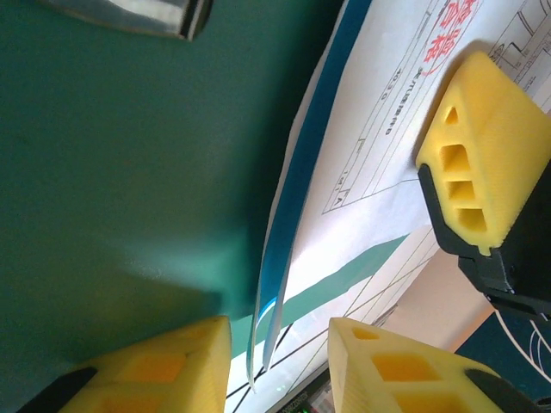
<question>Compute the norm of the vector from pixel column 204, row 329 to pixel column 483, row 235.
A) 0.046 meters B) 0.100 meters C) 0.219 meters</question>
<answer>B) 0.100 meters</answer>
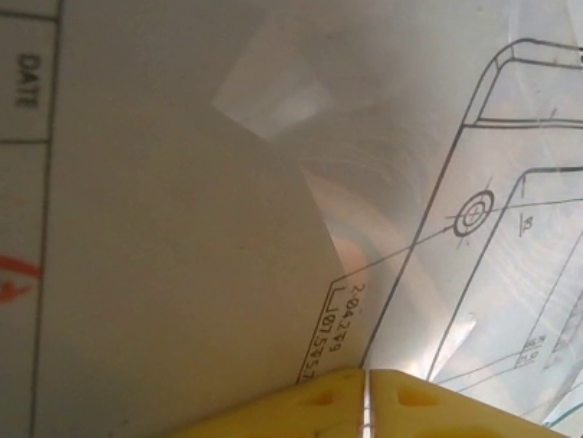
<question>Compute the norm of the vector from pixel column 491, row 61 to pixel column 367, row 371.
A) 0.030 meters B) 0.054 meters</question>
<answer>B) 0.054 meters</answer>
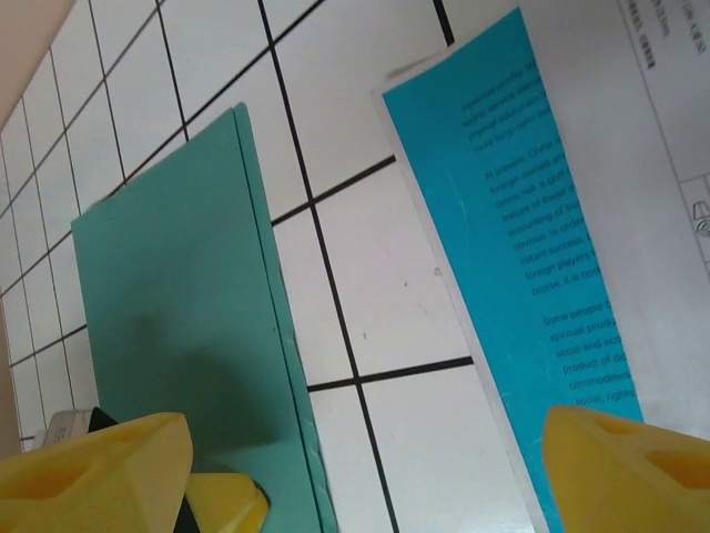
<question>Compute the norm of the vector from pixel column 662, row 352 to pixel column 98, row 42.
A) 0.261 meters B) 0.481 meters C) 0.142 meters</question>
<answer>B) 0.481 meters</answer>
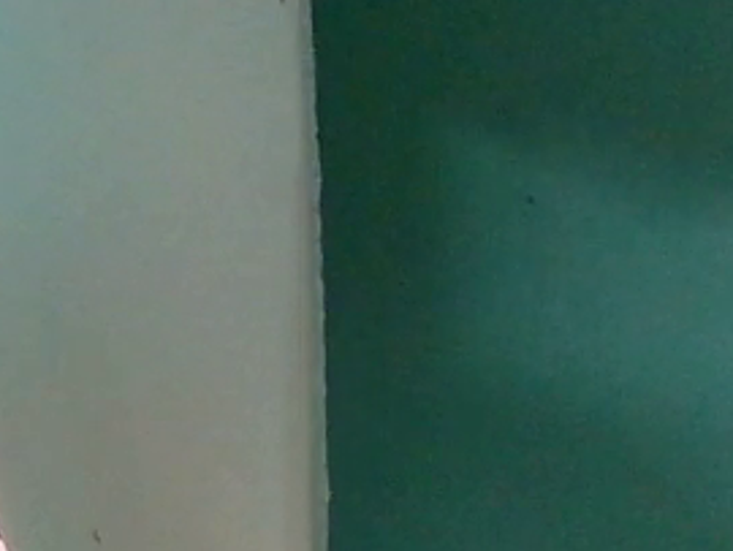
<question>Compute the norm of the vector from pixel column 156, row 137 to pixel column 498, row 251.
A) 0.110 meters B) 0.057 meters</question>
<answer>B) 0.057 meters</answer>
